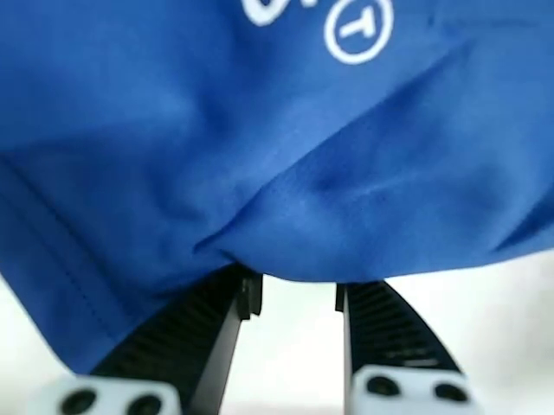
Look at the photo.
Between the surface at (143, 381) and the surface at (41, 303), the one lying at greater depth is the surface at (41, 303).
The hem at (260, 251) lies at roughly 112 millimetres from the camera.
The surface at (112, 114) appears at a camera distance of 94 millimetres.
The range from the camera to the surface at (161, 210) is 107 millimetres.
